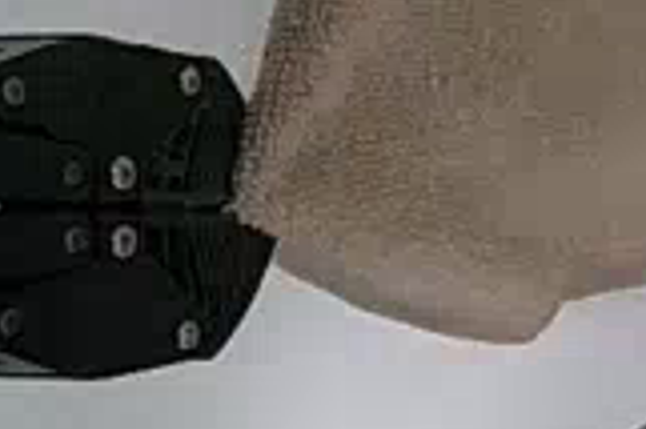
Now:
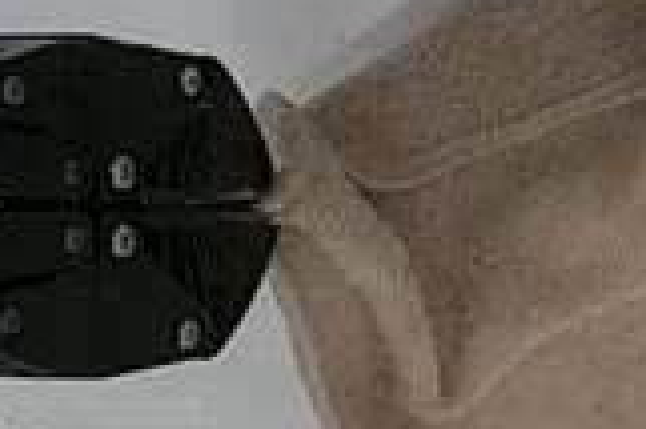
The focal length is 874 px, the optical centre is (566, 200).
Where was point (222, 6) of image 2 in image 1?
out of view
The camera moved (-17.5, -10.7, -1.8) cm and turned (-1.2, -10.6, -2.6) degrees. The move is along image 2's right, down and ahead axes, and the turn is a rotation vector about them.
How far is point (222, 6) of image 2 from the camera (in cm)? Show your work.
Match in image 1: out of view, so can't triangulate
Depth by eye ~ 26.5 cm
